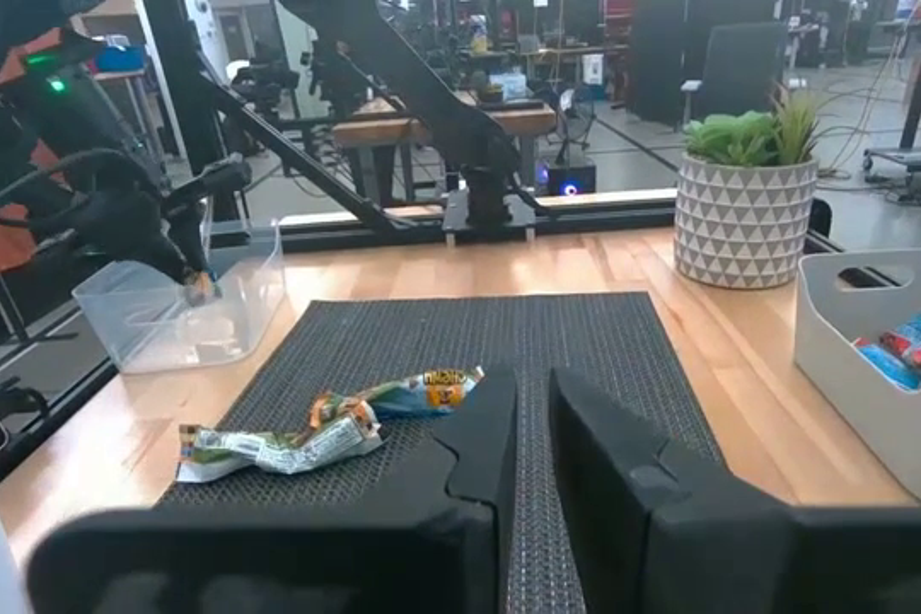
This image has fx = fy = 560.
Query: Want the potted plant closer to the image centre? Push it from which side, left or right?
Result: right
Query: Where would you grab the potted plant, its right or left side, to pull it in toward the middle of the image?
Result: left
